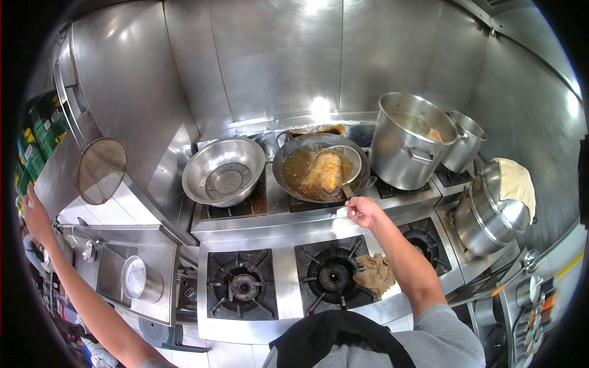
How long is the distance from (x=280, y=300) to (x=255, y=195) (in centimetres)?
46.9

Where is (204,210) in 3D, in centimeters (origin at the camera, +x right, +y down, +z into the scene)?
(-44.0, 12.5, 72.7)

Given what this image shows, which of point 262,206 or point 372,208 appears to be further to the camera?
point 262,206

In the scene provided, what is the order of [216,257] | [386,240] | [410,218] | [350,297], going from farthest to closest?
1. [410,218]
2. [216,257]
3. [350,297]
4. [386,240]

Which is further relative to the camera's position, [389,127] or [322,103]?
[322,103]

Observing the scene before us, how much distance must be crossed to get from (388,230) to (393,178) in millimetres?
431

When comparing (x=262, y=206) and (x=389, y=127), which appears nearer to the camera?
(x=389, y=127)

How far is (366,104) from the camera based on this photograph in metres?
0.981

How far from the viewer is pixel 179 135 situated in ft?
2.301

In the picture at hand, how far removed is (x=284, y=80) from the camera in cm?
86.5

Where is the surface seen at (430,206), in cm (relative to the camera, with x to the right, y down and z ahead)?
(68.4, 13.4, 86.5)

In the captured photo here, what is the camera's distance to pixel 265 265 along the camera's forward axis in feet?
2.311

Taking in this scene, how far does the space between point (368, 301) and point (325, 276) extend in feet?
0.713

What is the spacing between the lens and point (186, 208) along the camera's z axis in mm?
714

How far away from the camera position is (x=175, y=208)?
635 mm

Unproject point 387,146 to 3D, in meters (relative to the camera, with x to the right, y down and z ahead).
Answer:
(0.336, -0.145, 0.714)

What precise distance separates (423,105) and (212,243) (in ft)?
3.966

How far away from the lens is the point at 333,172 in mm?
779

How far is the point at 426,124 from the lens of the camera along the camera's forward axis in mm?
763

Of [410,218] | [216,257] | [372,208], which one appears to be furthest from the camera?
[410,218]

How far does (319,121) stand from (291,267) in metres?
0.693

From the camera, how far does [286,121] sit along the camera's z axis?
929mm

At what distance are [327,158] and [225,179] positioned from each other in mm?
463
